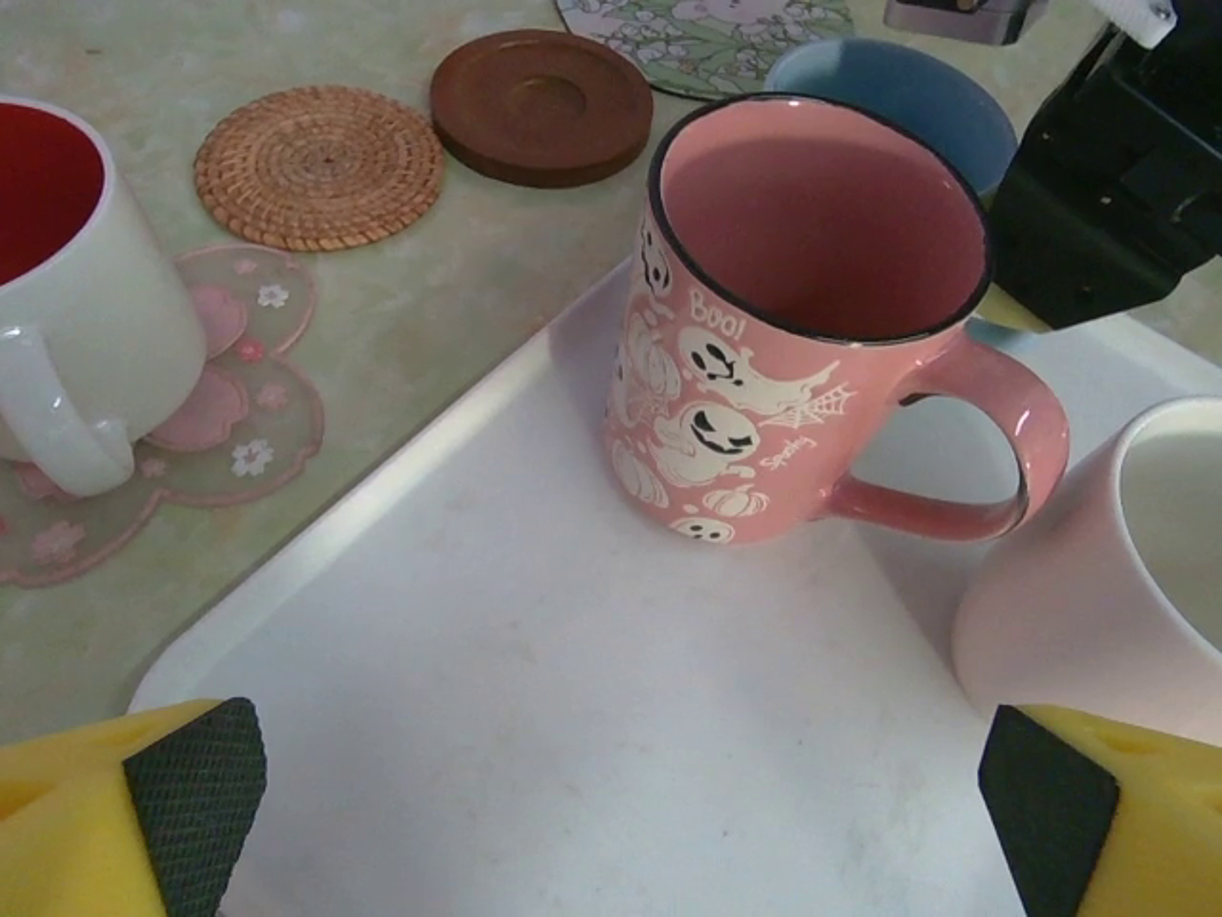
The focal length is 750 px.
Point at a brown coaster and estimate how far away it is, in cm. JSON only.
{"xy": [316, 167], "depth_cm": 33.2}
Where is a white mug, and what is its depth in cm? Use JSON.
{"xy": [100, 323], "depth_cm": 21.2}
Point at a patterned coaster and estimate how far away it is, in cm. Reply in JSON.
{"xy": [243, 434], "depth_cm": 26.6}
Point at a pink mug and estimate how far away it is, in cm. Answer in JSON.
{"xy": [812, 266], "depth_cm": 23.8}
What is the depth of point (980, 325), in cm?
32.6
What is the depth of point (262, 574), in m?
0.230
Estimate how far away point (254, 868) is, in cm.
19.9
